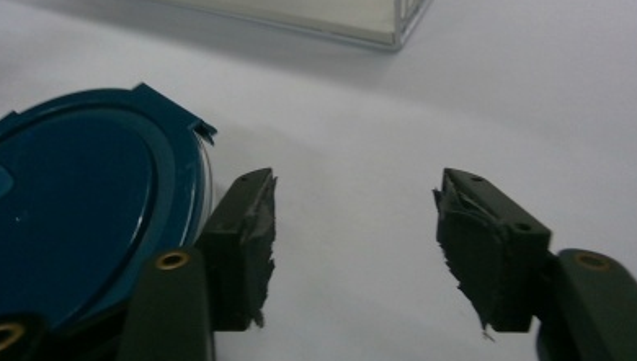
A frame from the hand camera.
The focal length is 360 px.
Question: If you measured straight from the surface at (497, 237) to the surface at (236, 322) with a ruler, what would you get (cm)?
Answer: 5.8

Question: Quick one: depth of the surface at (165, 25) (cm)?
Answer: 33.9

Question: The surface at (236, 322) — depth (cm)?
Answer: 7.7

Question: Estimate how far from the lens the surface at (497, 237) is. Give it in cm.
Answer: 7.3

Question: Find the distance between the surface at (291, 133) and the camera. Give it in cm.
Answer: 23.9

